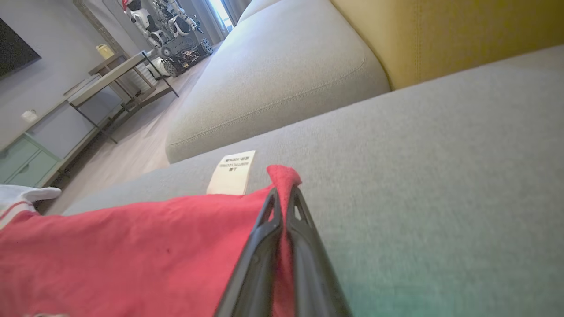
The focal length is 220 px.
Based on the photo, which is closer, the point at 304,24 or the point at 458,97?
the point at 458,97

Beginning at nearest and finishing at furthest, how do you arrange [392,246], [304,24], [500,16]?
1. [392,246]
2. [500,16]
3. [304,24]

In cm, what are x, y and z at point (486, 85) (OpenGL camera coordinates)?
(20.3, 9.0, -20.7)

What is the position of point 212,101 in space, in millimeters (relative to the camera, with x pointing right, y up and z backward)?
(-174, 184, -539)

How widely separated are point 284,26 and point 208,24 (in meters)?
3.15

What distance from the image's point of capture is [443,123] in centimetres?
19.1

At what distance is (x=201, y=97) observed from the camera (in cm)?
58.8

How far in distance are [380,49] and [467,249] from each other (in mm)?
440

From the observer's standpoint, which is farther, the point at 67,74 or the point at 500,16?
the point at 67,74

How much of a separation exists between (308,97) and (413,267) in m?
0.38

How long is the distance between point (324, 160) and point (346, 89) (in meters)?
0.27

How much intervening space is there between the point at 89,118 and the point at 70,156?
0.42 metres

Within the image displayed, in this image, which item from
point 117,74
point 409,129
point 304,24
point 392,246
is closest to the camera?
point 392,246

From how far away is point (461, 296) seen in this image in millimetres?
108

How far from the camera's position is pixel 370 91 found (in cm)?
42.5

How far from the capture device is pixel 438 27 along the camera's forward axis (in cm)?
30.6

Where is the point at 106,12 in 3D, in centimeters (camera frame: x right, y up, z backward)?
(-237.2, 221.1, -277.6)

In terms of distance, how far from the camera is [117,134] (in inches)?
87.44

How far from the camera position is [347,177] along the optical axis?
0.19 metres

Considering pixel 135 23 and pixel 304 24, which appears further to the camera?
pixel 135 23

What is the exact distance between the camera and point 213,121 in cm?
50.6

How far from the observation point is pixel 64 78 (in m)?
2.14

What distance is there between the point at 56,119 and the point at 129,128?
1.837ft
